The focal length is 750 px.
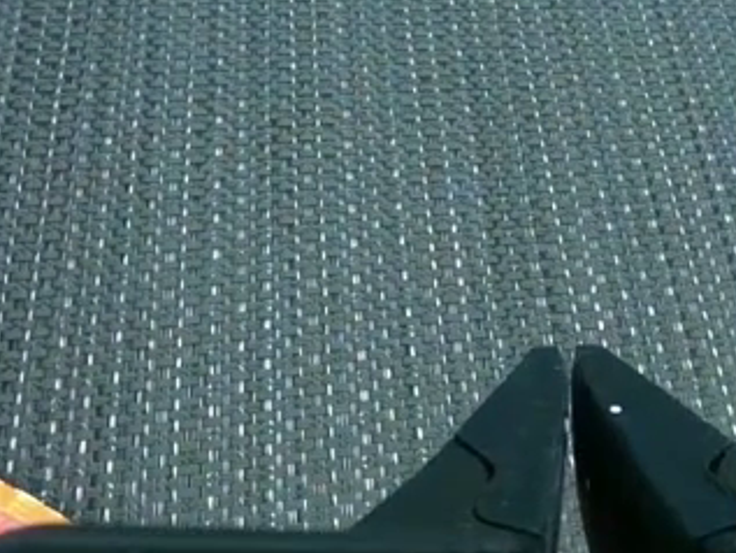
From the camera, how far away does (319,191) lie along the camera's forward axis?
21.3 cm

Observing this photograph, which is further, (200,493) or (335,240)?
(335,240)

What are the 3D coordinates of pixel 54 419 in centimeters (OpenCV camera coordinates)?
(-7.2, 3.3, 18.9)

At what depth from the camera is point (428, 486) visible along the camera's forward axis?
0.066 meters

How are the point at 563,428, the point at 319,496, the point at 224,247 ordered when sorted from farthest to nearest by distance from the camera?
the point at 224,247
the point at 319,496
the point at 563,428

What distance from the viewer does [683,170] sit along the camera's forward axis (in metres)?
0.214

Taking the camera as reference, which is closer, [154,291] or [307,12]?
[154,291]

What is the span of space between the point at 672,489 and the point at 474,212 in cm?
15.2

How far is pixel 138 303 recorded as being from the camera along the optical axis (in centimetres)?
20.0

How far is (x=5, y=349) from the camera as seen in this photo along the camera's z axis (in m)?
0.196

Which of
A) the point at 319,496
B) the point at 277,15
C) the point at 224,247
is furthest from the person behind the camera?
the point at 277,15

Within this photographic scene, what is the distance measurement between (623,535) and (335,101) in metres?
0.173

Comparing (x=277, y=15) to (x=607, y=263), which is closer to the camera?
(x=607, y=263)

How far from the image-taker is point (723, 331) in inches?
7.62

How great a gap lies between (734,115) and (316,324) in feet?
0.476

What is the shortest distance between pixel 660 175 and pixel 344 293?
0.327 feet

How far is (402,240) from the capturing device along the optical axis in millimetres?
206

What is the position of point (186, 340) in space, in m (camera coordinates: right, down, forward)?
(-0.044, 0.016, 0.196)

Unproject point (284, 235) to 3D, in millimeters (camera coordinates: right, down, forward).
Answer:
(-22, -11, 208)

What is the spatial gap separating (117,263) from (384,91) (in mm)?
89

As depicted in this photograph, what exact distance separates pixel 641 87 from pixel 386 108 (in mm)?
81

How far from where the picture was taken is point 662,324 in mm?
194

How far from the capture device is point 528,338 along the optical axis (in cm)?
19.4
